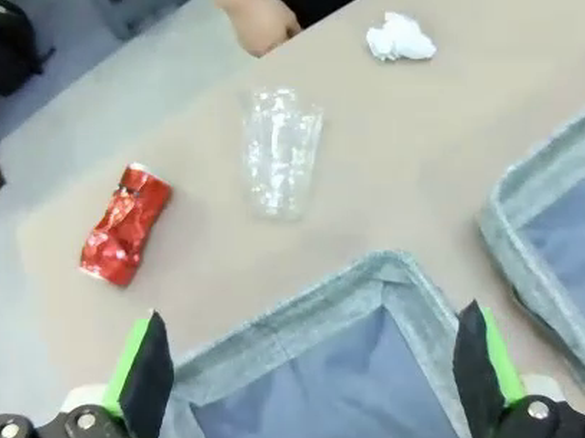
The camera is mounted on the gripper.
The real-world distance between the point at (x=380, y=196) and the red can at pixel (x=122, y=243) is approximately 263mm.
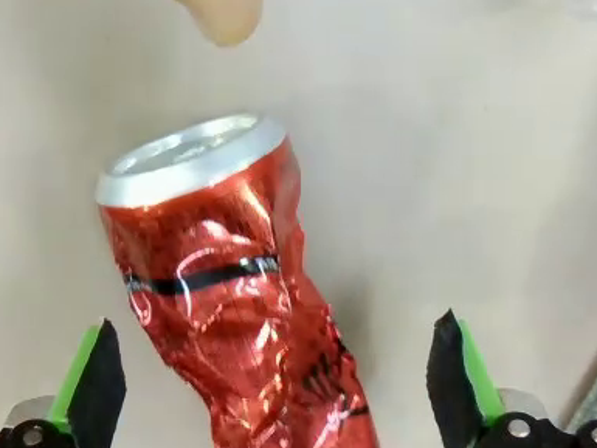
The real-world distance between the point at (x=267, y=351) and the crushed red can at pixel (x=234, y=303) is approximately 16mm.
